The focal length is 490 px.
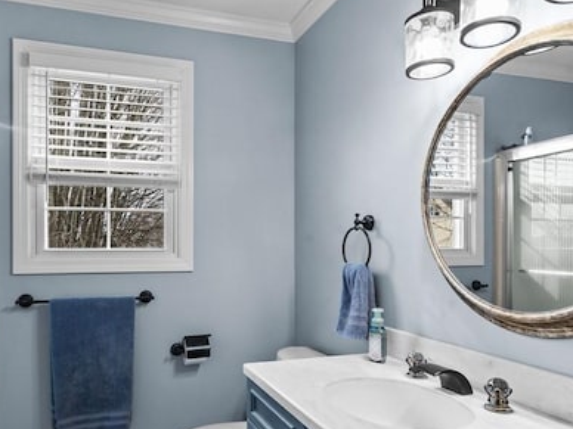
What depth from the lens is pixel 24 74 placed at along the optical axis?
7.03ft

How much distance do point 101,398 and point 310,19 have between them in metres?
2.06

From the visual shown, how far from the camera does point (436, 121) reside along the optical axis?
164 cm

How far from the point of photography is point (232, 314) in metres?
2.44

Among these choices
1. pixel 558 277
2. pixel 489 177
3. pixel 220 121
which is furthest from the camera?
pixel 220 121

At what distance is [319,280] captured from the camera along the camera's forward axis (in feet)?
7.65

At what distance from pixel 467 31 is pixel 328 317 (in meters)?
1.33

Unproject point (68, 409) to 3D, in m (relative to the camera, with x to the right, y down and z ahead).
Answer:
(-0.98, 0.87, 2.04)

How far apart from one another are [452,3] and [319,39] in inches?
37.0

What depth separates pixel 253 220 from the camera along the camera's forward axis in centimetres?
253

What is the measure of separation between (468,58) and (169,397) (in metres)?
1.91

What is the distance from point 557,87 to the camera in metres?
1.27

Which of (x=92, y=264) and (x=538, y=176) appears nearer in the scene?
(x=538, y=176)

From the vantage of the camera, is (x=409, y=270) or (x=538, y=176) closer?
(x=538, y=176)

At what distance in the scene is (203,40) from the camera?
250cm

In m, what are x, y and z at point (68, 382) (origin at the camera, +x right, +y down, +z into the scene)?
(-0.97, 0.75, 2.05)

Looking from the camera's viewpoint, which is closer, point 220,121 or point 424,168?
point 424,168

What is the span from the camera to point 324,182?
2324mm

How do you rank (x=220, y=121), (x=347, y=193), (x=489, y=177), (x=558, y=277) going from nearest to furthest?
(x=558, y=277)
(x=489, y=177)
(x=347, y=193)
(x=220, y=121)

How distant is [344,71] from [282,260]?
3.21 ft

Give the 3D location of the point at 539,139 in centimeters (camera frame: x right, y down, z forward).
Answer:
(64, -19, 132)

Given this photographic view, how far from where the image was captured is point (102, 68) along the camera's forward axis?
227 centimetres

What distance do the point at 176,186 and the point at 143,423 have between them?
117 cm
